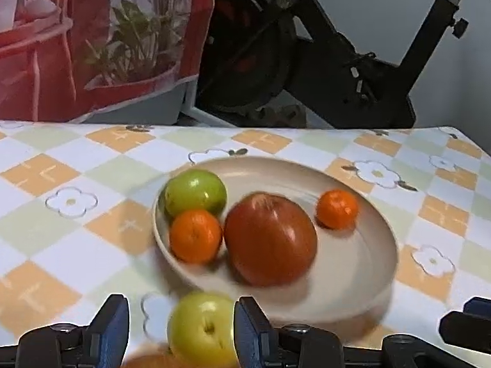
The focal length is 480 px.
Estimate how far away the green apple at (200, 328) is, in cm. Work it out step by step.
Physical size ~ 4.4 cm
Opposite edges: (199, 291), (203, 367)
Size in the image = sqrt((203 - 199)**2 + (367 - 291)**2) = 76 px
Distance from the camera = focal length * physical size / size in the image = 480 * 4.4 / 76 = 27.8 cm
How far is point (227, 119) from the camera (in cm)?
152.1
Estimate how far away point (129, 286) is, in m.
0.33
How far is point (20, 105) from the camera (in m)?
0.96
